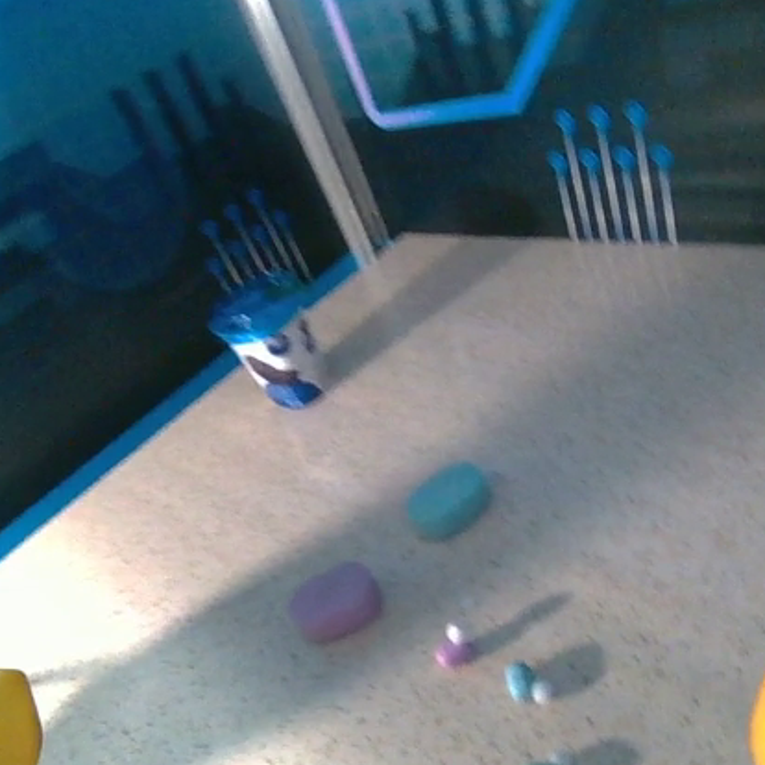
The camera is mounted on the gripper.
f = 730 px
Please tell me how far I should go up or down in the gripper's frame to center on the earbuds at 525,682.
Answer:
down 20.9 centimeters
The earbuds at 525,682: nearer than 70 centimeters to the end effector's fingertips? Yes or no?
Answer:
yes
